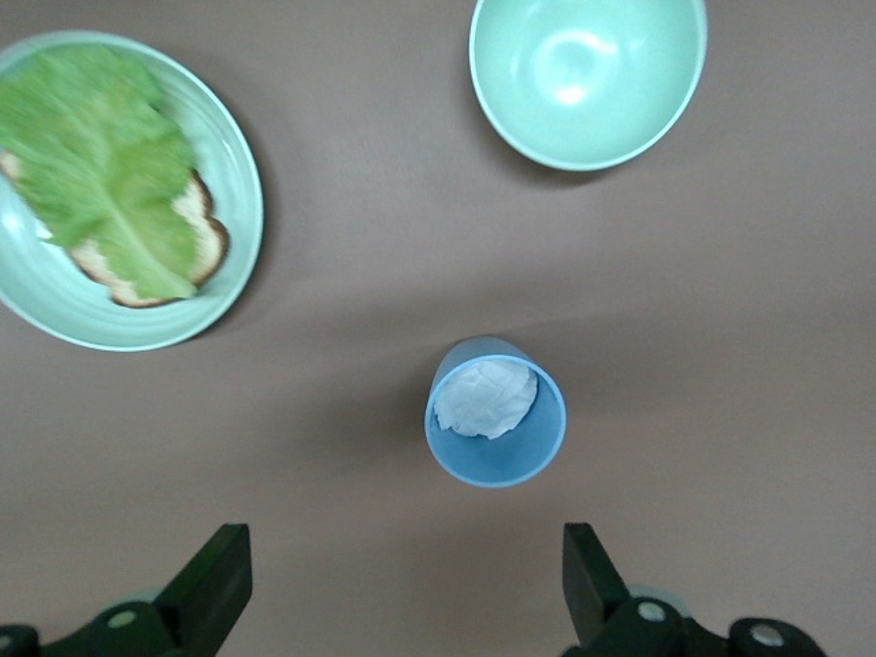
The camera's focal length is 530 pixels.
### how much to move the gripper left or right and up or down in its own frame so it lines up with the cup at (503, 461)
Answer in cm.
Right 5 centimeters, down 3 centimeters.

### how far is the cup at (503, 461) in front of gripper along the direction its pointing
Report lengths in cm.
17 centimeters.

